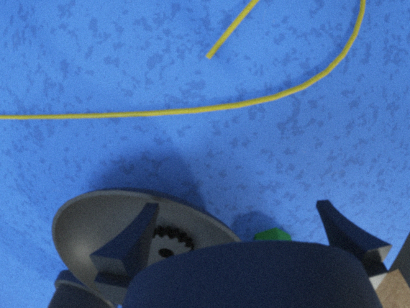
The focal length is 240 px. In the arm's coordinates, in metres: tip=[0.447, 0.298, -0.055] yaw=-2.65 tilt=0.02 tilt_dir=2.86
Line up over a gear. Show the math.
Gear: at (169, 242)
Where the gripper would land: (234, 165)
Gap right in the picture ≈ -0.051 m
Gap up in the picture ≈ -0.061 m
Picture right, in the arm's axes = (cos(yaw), sin(yaw)) = (cos(-2.65), sin(-2.65)) = (-0.882, -0.472)
Picture up, in the arm's axes = (-sin(yaw), cos(yaw)) = (0.472, -0.882)
Move = gap right × picture right + gap up × picture up = -0.051 × (-0.882, -0.472) + (-0.061) × (0.472, -0.882) = (0.016, 0.078) m
Target = tip + move = (0.447, 0.298) + (0.016, 0.078) = (0.463, 0.376) m
Length of the move = √(0.016² + 0.078²) = 0.080 m
Lined up before the move (within 0.02 m)? 0.080 ≥ 0.02, so no
